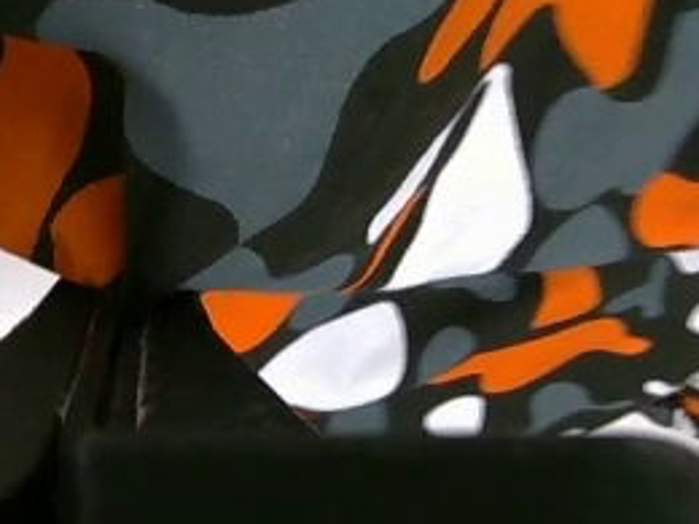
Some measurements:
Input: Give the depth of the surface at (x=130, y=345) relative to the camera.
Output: 4.0 inches
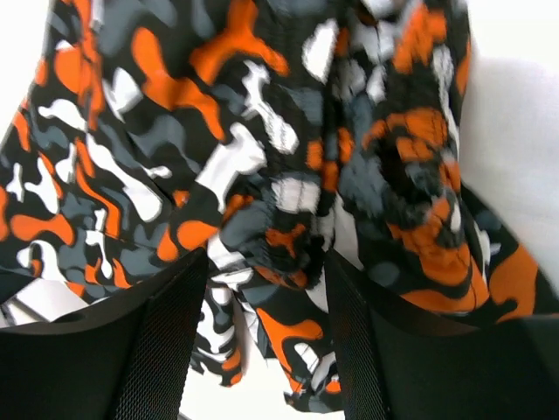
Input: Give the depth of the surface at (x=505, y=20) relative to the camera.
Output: 4.9 inches
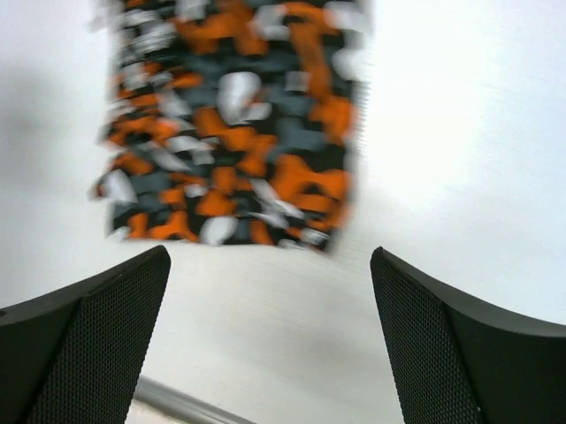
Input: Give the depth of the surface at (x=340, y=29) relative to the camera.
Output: 12.7 inches
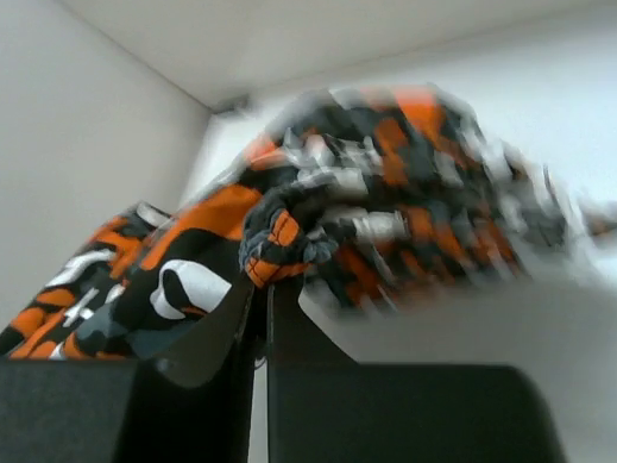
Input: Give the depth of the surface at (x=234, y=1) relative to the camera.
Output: 26.0 inches
